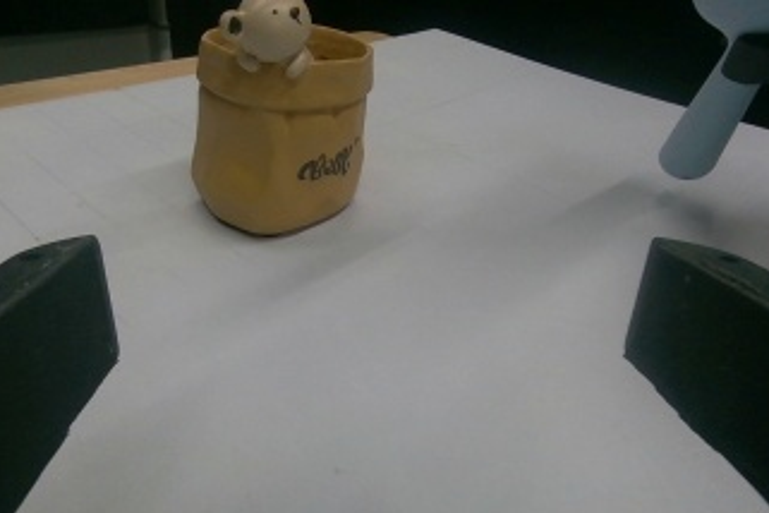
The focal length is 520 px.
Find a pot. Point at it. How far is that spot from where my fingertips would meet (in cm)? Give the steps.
Where the fingertips would meet: pixel (368, 265), depth ≈ 10.8 cm
Pot: pixel (281, 133), depth ≈ 21.3 cm
Ahead = object depth − fingertip depth = 21.3 − 10.8 = 10.5 cm
Right of the fingertips ≈ -3.1 cm
Down from the fingertips ≈ -5.9 cm
Total distance = √(ahead² + right² + down²) = √(10.5² + (-3.1)² + (-5.9)²) = 12.4 cm
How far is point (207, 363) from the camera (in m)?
0.181
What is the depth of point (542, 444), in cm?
16.9
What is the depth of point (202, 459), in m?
0.152
